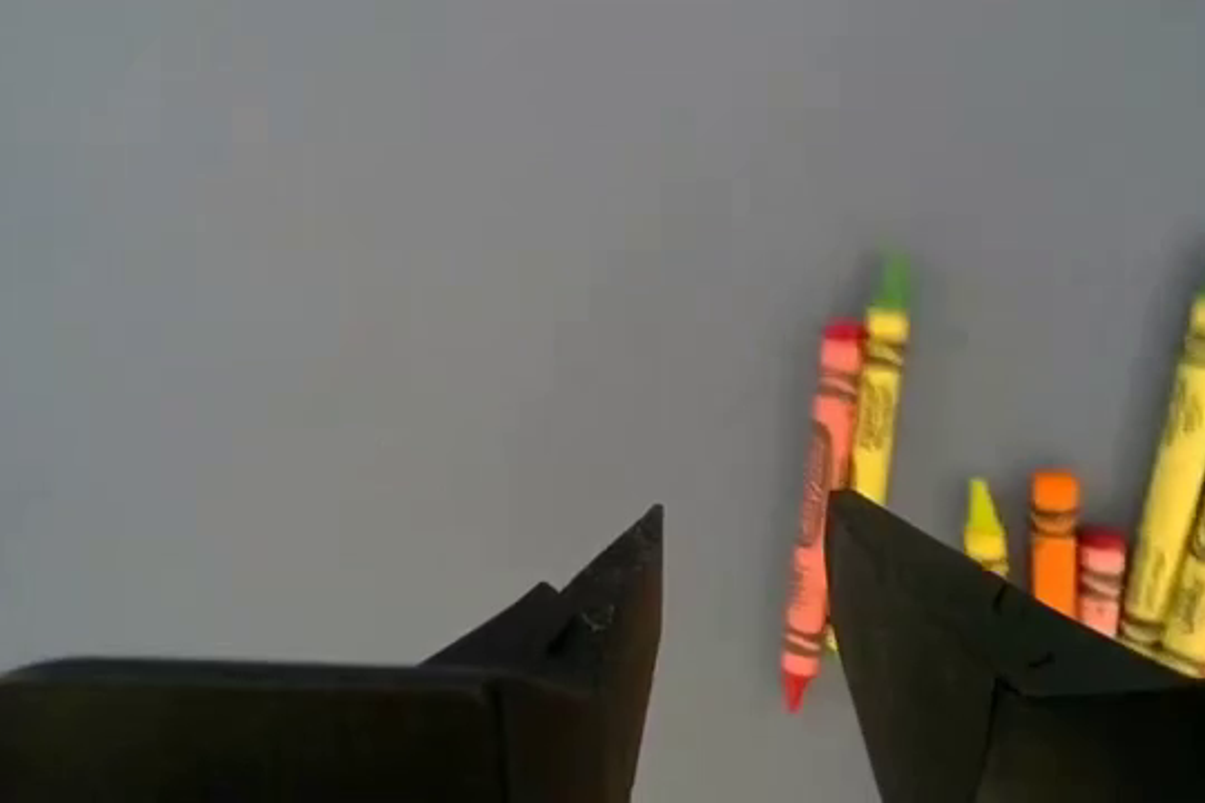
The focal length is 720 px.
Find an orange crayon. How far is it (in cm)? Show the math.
Location: (831, 427)
Edges: (795, 711), (845, 321)
Apparent span = sqrt((845 - 795)^2 + (711 - 321)^2) = 393 px
Actual span: about 9.4 cm
Depth = focal length * actual span / apparent span = 720 * 9.4 / 393 = 17.2 cm
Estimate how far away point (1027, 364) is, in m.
0.16
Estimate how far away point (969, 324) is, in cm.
15.7
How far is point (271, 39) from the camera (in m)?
0.18
